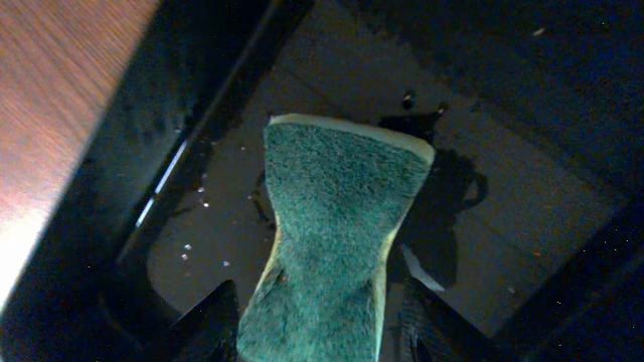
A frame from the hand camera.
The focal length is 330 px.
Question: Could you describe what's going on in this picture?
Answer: A sponge with a dark green scouring face and a pale yellowish edge lies in a wet black tray, with water drops scattered around it. Dark gripper fingers reach in from the bottom edge on either side of the sponge. A brown wood-like surface shows at the upper left.

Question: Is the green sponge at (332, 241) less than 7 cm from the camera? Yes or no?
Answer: no

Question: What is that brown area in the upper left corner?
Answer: It looks like a wooden or wood-grain surface.

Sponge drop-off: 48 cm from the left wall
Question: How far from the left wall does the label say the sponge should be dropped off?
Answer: 48 cm

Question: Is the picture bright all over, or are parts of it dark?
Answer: Much of it is dark, though the left edge is brighter.

